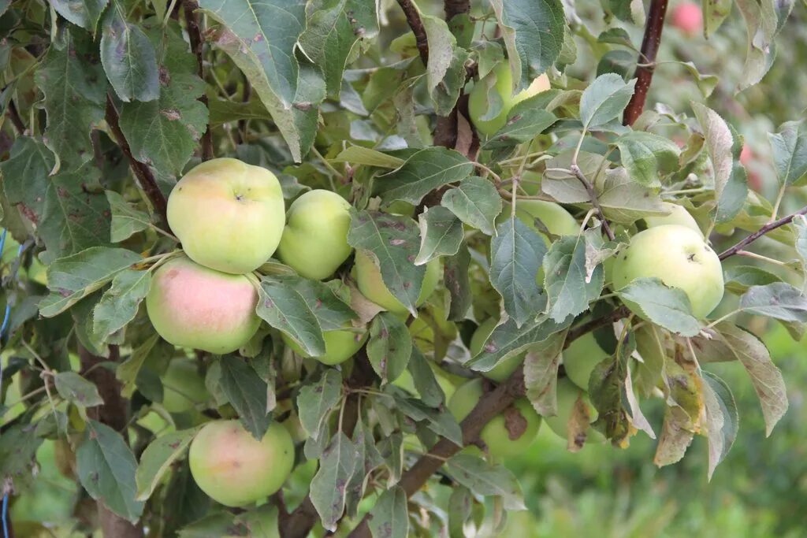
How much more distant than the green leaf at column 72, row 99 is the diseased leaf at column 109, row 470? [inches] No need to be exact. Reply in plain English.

The camera's distance to the diseased leaf at column 109, row 470 is greater than its distance to the green leaf at column 72, row 99 by 6 in.

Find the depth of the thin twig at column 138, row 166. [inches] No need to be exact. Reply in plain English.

The thin twig at column 138, row 166 lies at roughly 33 in from the camera.

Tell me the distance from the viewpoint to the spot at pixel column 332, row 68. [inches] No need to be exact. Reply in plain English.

In this image, the depth of the spot at pixel column 332, row 68 is roughly 30 in.

